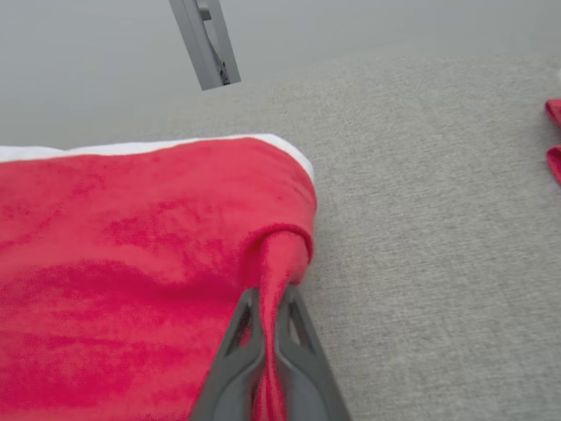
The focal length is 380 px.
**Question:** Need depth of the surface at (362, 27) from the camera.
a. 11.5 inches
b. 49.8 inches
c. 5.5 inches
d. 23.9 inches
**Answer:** d. 23.9 inches

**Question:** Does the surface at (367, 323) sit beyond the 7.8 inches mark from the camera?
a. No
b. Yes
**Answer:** a. No

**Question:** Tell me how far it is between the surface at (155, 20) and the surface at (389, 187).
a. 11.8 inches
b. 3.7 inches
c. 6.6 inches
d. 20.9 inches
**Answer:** d. 20.9 inches

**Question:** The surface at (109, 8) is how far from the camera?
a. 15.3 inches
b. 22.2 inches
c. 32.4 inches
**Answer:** b. 22.2 inches

